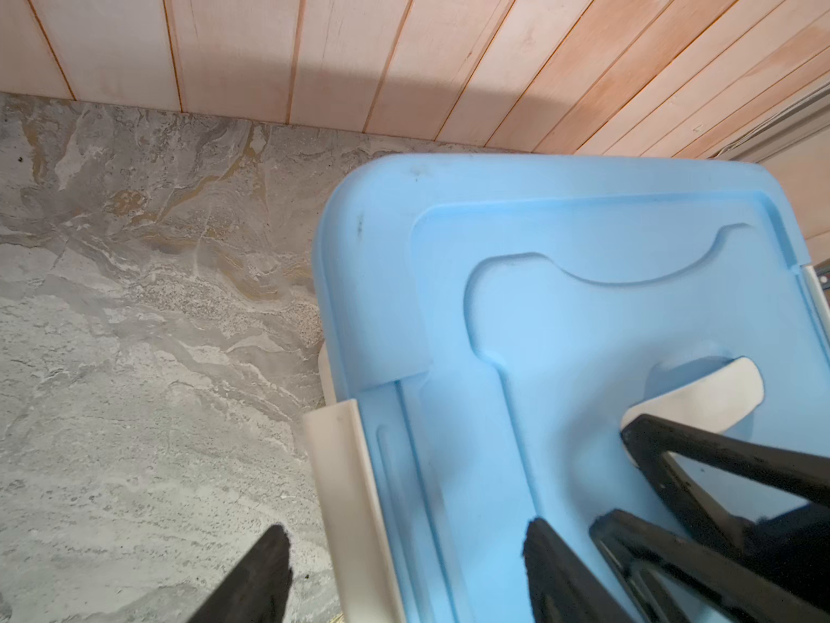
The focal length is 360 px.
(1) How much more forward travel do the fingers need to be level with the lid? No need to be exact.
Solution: 3 inches
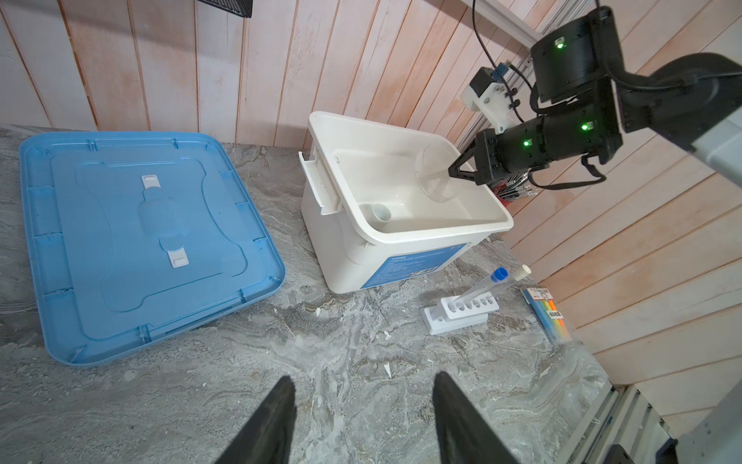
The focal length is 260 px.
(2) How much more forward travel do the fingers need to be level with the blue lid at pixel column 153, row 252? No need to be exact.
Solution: 9 inches
